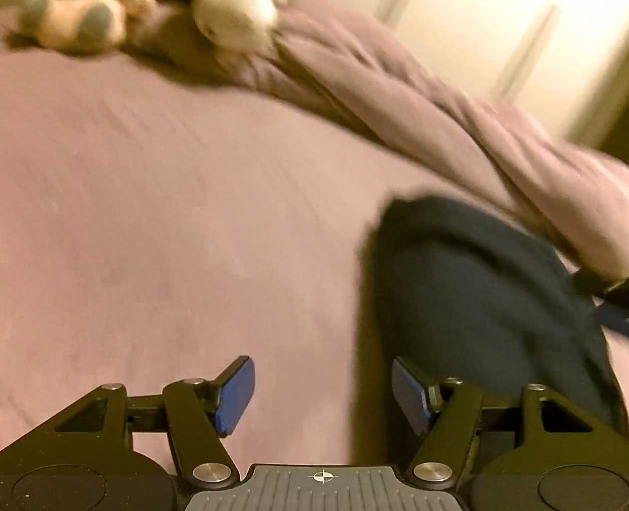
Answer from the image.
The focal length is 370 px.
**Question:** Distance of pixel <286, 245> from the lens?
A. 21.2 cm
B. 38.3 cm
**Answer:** B.

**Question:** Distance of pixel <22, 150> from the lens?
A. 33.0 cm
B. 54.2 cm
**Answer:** A.

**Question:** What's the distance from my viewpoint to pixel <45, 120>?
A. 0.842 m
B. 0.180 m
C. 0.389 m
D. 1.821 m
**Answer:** C.

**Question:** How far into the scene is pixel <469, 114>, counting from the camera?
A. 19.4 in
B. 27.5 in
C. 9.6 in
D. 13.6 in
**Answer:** B.

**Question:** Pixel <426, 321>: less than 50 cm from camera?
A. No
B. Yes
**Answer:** B.

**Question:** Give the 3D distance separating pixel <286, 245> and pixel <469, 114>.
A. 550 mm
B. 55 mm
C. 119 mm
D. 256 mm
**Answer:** A.

